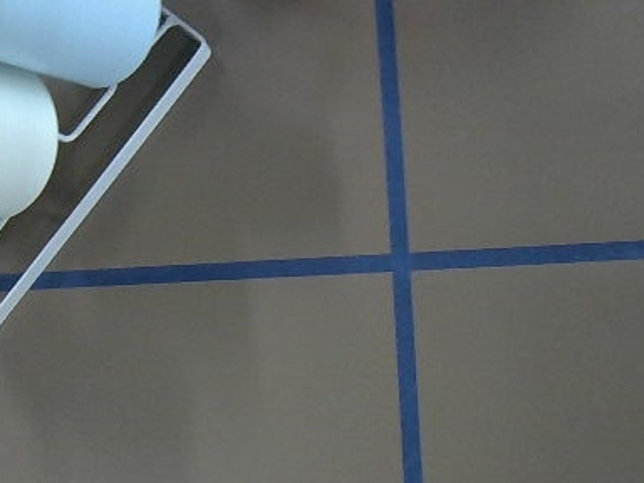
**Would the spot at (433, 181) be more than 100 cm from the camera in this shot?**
Nope

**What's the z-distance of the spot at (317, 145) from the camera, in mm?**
435 mm

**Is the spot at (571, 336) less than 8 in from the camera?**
Nope

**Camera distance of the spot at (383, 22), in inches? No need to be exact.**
17 in

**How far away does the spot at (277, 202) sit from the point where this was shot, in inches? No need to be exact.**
17 in

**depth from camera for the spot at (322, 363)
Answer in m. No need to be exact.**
0.42 m

